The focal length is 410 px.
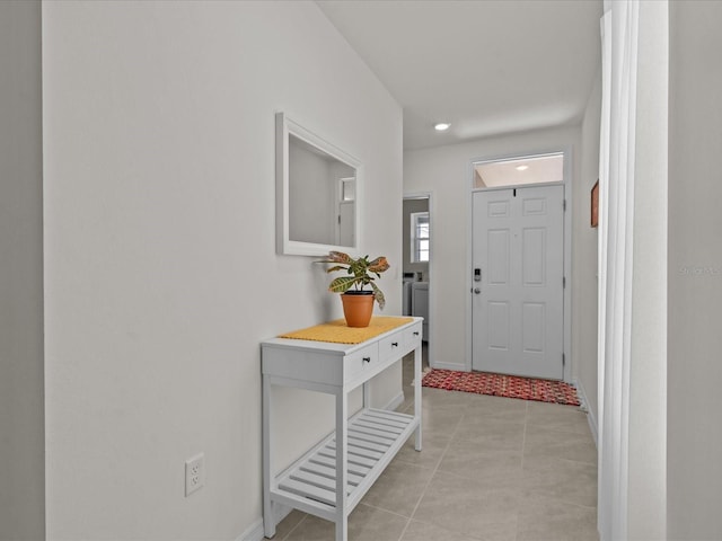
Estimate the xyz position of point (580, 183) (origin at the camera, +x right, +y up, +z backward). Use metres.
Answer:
(2.10, 0.84, -3.88)

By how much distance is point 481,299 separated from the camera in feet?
14.6

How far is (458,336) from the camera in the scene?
4.53 metres

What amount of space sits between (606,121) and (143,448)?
2.06 m

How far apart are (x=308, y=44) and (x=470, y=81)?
1.46 m

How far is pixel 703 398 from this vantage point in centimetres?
66

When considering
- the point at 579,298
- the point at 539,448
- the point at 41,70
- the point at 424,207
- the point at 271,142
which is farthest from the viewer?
the point at 424,207

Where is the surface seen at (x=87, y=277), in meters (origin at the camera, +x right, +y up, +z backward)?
(-0.73, -0.02, -1.08)

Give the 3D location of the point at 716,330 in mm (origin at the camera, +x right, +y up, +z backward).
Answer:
(545, -92, -621)

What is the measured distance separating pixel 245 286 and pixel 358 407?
143 centimetres

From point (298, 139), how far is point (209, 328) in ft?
3.41

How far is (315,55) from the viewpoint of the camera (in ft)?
7.23

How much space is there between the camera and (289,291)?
197cm

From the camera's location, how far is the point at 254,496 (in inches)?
67.5

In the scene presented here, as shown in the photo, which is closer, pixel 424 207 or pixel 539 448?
pixel 539 448

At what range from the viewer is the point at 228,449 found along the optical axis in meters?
1.58

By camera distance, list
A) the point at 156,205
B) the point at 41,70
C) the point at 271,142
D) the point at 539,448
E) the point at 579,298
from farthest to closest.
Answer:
the point at 579,298
the point at 539,448
the point at 271,142
the point at 156,205
the point at 41,70

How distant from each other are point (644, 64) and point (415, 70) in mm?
2136

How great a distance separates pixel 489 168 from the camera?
450 centimetres

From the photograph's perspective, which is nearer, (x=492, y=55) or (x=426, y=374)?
(x=492, y=55)

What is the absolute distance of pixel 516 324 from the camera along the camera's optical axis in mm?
4285

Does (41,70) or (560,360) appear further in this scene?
(560,360)

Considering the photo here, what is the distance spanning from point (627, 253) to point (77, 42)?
1584 mm
